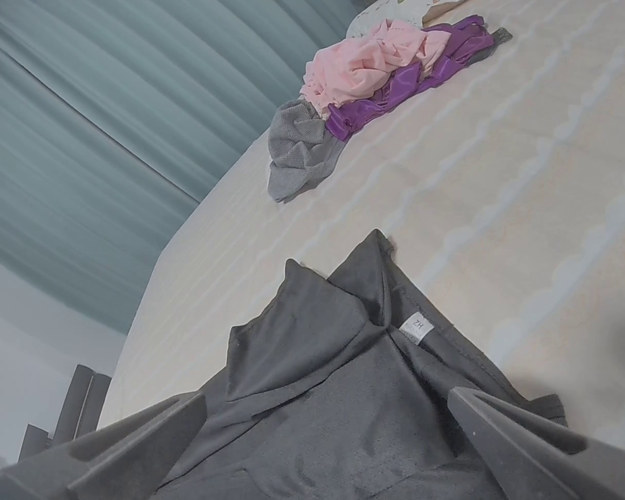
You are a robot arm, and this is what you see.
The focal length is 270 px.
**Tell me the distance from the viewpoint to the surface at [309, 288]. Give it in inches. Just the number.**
10.5

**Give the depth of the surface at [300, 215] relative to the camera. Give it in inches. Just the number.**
15.6

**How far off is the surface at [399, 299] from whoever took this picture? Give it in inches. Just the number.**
7.6

